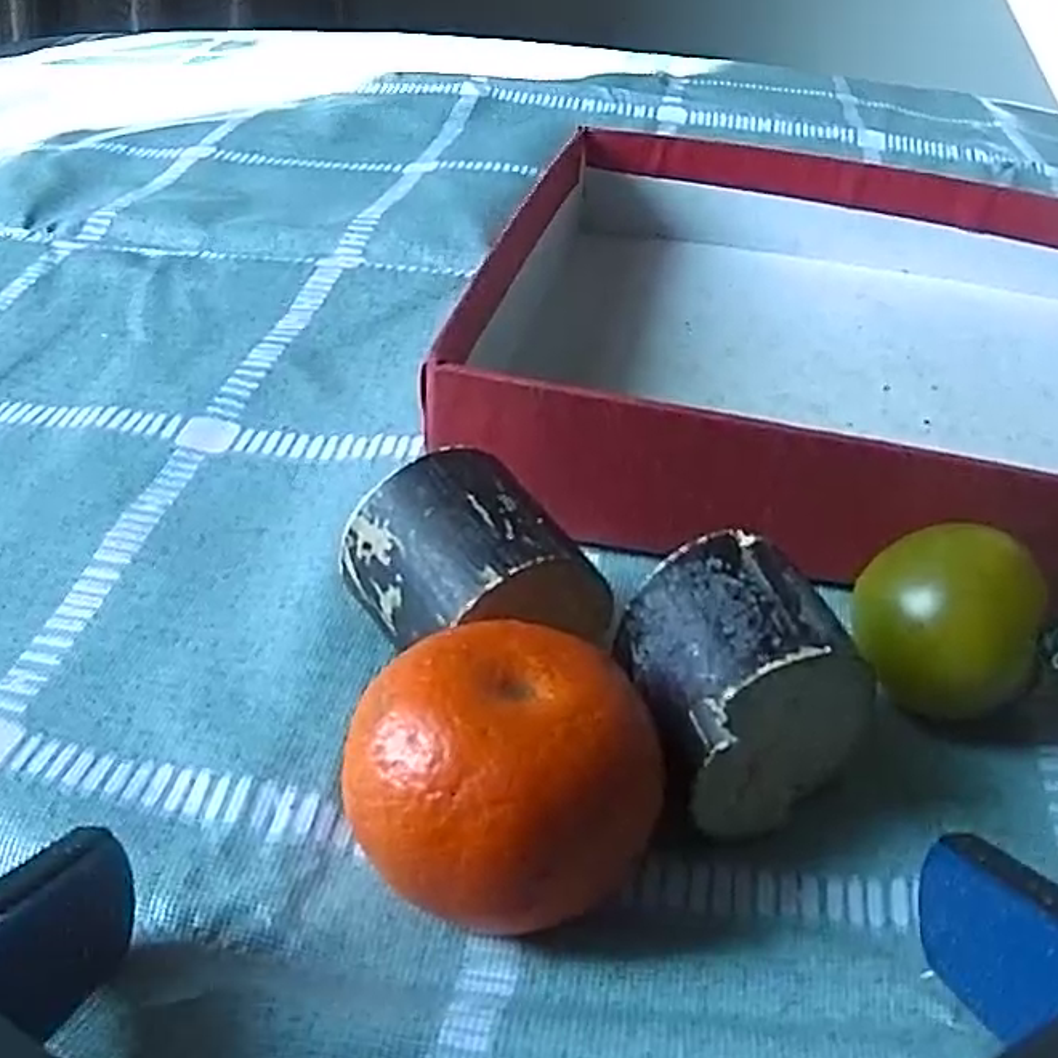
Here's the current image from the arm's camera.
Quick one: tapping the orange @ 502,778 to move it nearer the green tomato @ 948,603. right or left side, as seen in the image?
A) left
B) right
A) left
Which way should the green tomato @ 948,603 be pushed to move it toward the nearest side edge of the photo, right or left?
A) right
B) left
A) right
